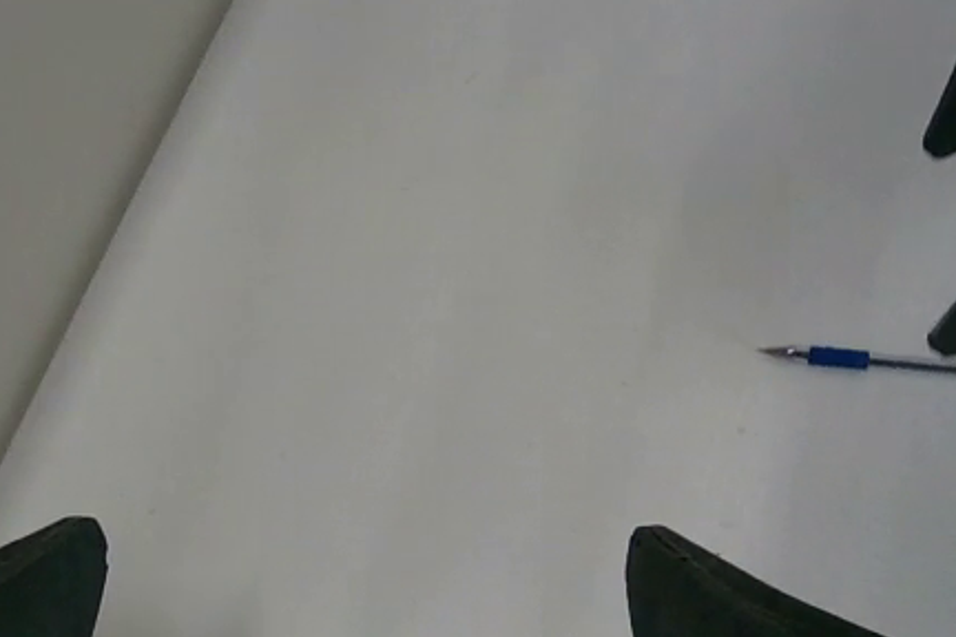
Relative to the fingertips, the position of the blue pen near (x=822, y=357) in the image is higher.
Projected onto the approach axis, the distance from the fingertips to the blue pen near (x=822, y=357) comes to 0.24 m.
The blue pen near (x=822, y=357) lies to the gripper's right.
